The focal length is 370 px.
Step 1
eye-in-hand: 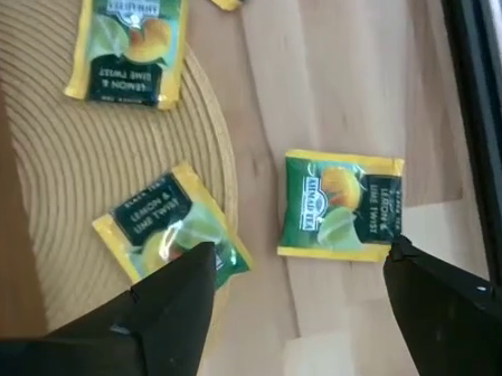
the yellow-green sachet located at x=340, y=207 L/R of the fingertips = right
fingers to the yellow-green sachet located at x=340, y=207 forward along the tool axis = 112mm
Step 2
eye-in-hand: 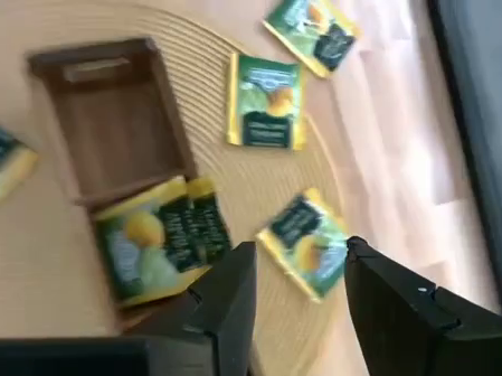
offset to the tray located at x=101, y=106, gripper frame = left 132mm, up 26mm, forward 166mm
